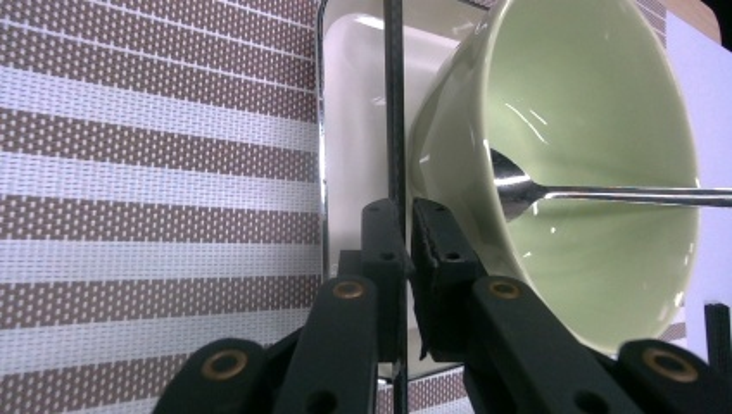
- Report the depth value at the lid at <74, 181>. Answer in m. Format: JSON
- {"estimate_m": null}
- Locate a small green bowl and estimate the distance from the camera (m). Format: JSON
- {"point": [596, 130], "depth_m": 0.166}
